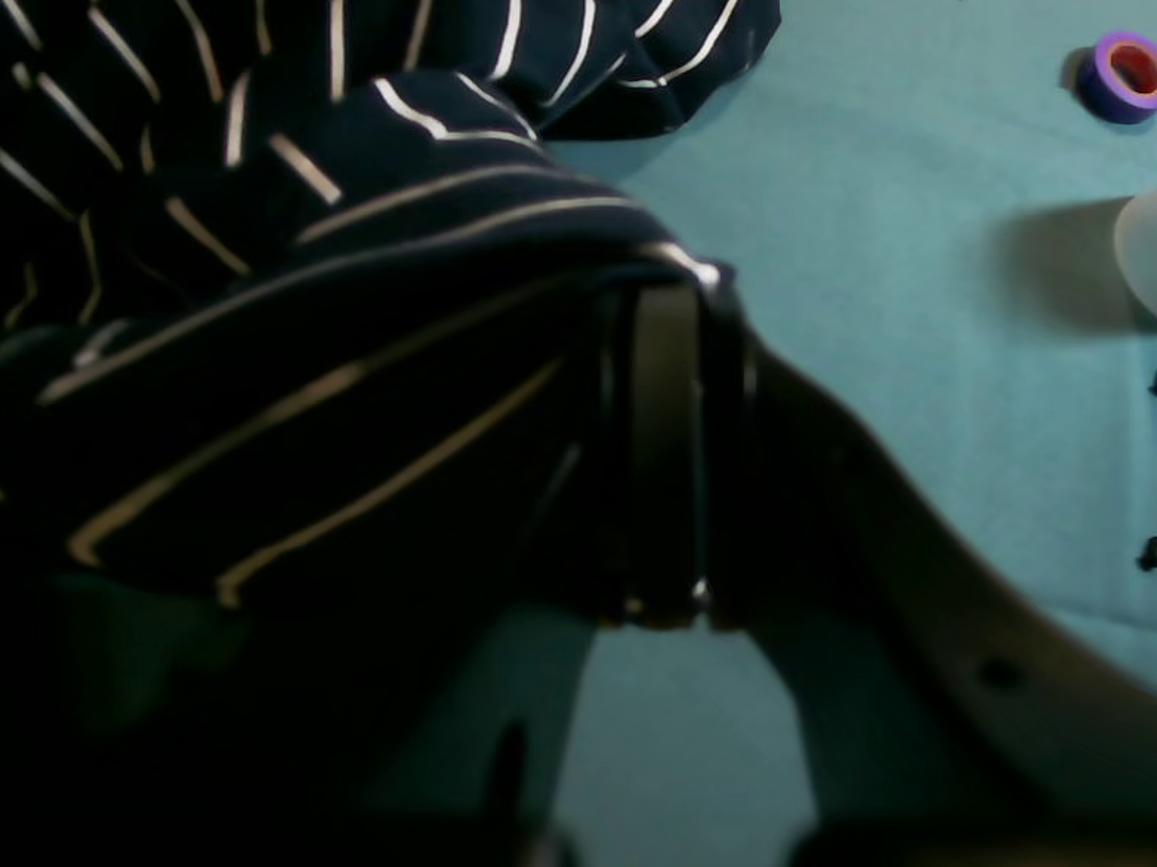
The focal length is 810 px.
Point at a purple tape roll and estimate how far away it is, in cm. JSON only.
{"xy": [1129, 77], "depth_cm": 46.2}
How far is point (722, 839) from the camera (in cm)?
28.0
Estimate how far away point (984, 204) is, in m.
0.408
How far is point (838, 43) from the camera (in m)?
0.421
